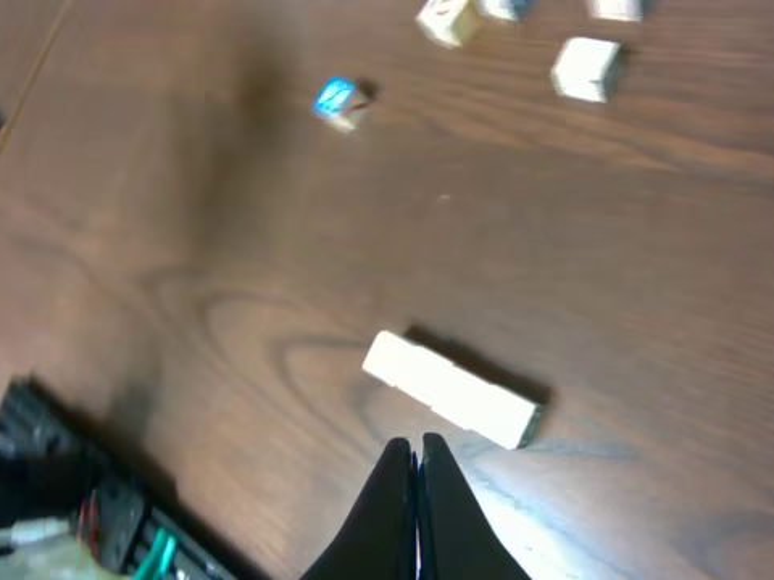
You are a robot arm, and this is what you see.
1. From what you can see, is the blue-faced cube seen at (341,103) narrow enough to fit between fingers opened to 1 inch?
nope
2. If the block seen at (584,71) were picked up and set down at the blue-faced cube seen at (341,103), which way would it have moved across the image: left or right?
left
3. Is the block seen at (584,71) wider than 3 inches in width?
nope
